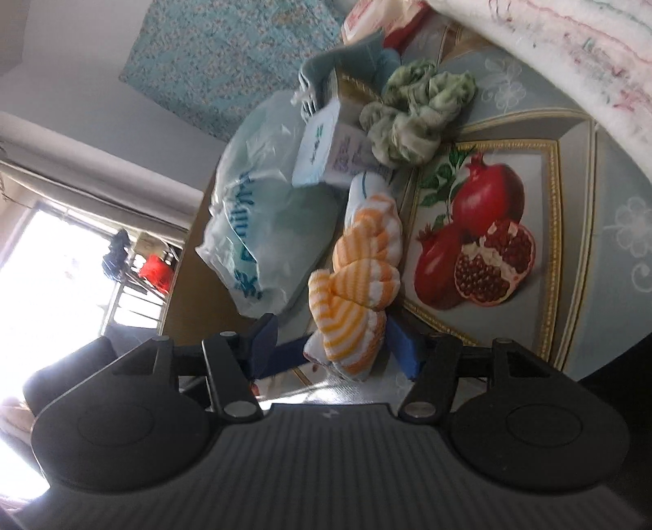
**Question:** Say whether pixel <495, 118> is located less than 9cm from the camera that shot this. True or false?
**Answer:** False.

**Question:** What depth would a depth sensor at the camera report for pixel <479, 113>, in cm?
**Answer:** Approx. 16.1cm.

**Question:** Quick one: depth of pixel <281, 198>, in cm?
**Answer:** Approx. 24.9cm.

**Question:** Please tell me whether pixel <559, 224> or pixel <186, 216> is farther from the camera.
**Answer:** Pixel <186, 216>.

